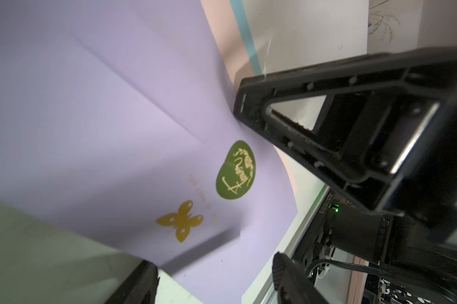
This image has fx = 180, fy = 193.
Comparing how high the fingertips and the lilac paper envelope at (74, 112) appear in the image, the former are lower.
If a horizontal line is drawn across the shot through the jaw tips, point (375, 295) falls below it.
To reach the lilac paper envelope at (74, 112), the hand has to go left.
